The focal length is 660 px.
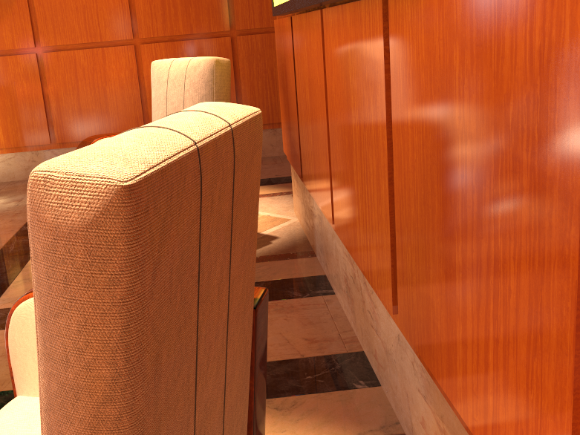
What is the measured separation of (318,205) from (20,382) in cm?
164

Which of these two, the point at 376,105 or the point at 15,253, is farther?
the point at 15,253

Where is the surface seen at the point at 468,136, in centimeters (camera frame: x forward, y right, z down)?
(103, 27, -12)

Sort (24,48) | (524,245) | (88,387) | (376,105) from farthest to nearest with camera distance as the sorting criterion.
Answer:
(24,48) > (376,105) > (524,245) > (88,387)

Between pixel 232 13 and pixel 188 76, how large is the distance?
7.41 feet

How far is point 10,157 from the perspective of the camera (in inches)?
216

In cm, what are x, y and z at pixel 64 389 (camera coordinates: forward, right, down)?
(69, -24, 18)

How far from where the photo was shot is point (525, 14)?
0.81 m

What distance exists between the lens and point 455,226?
113 cm

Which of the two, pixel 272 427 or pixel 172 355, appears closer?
pixel 172 355

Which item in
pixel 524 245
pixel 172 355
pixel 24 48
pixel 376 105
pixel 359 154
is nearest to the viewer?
pixel 172 355

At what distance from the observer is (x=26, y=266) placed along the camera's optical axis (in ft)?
10.9

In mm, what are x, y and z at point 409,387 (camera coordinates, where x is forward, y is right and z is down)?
(1693, 301, 428)

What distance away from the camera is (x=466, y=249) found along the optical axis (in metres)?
1.09

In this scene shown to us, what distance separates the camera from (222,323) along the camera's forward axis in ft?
3.28

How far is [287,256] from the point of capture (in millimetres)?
3207

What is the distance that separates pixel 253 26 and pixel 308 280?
10.4ft

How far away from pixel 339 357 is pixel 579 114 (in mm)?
1609

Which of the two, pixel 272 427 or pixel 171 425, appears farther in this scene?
pixel 272 427

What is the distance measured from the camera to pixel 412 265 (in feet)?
4.64

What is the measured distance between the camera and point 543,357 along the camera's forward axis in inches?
34.0

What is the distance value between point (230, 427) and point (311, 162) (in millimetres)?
1736

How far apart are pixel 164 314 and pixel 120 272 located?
12 cm
